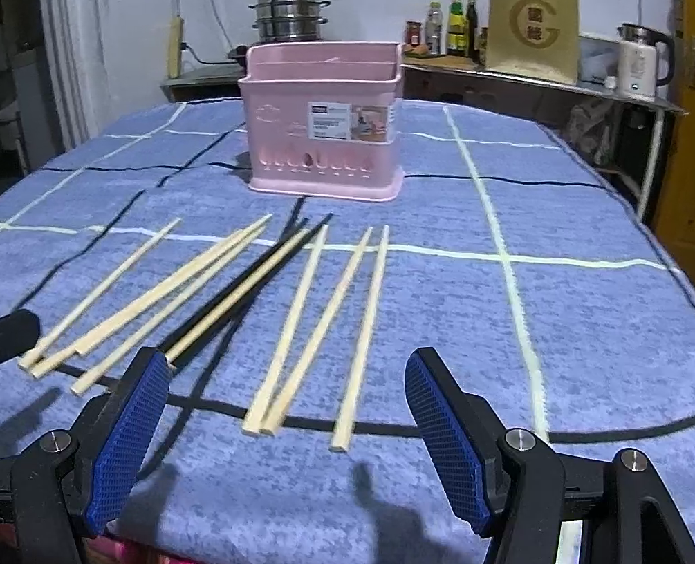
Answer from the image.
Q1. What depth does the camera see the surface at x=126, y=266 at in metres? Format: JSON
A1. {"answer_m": 0.289}

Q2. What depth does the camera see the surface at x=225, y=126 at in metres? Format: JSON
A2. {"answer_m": 0.610}

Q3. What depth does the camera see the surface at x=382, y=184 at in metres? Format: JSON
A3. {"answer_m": 0.383}

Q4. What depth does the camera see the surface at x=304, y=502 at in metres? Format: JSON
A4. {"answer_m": 0.152}

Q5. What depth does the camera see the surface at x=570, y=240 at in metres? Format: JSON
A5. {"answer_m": 0.321}

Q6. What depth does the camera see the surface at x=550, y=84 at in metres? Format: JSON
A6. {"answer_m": 1.084}

